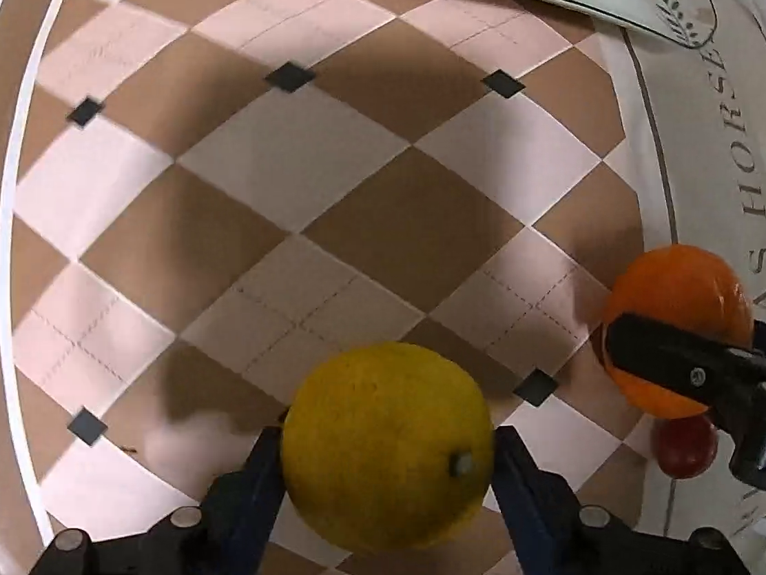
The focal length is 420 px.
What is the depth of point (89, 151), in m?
0.113
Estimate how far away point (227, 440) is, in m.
0.123
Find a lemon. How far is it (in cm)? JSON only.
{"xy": [389, 447], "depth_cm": 9.1}
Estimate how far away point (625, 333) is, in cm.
10.0
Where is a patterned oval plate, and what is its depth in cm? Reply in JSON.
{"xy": [653, 5], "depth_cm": 15.1}
